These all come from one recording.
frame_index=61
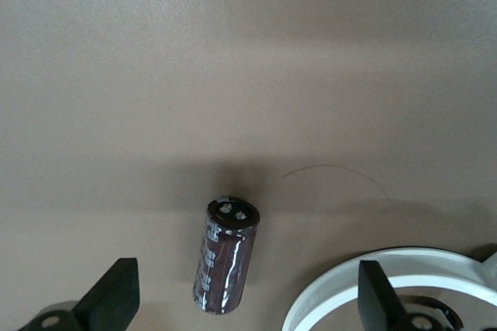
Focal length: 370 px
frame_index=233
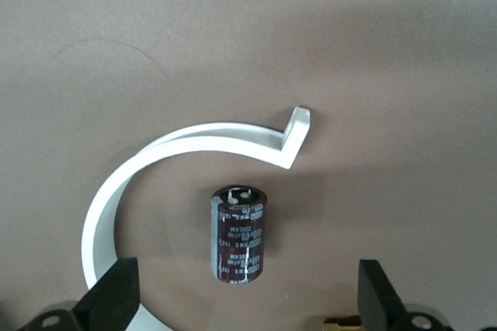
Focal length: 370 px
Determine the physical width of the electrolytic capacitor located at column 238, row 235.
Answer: about 2.7 cm
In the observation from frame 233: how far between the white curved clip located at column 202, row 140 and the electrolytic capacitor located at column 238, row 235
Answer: about 5.3 cm
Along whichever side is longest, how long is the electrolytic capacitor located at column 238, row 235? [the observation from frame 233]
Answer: about 5.3 cm
